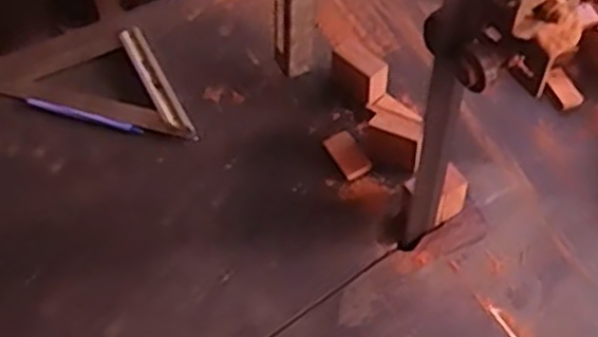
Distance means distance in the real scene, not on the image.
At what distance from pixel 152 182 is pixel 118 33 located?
20.7 cm

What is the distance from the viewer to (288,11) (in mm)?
485

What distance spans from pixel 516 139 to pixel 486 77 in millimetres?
326

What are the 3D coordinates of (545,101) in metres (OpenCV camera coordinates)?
(0.290, -0.079, 0.890)

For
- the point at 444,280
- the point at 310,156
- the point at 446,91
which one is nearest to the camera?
the point at 446,91

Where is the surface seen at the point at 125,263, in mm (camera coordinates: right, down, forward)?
(-170, 94, 789)

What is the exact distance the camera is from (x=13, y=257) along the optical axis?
31.42 inches

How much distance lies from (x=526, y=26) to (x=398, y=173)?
325 millimetres

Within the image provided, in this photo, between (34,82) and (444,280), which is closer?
(444,280)

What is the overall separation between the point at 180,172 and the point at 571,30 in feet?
1.489

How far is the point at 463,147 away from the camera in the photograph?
851 millimetres

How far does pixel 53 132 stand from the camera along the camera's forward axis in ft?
2.893

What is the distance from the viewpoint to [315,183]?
83.4 centimetres

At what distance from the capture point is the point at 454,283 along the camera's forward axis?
2.483 ft

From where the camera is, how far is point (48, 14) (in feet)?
5.177

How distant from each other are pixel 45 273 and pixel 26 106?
0.215 metres

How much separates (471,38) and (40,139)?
0.506m

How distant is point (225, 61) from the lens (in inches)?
36.69

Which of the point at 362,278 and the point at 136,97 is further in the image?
the point at 136,97

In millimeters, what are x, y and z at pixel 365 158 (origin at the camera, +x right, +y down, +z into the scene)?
(73, -10, 846)

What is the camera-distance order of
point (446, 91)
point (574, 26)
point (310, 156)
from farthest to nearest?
point (310, 156) → point (446, 91) → point (574, 26)

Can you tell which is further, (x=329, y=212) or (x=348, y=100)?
(x=348, y=100)

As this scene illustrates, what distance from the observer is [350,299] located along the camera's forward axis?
75.5 centimetres
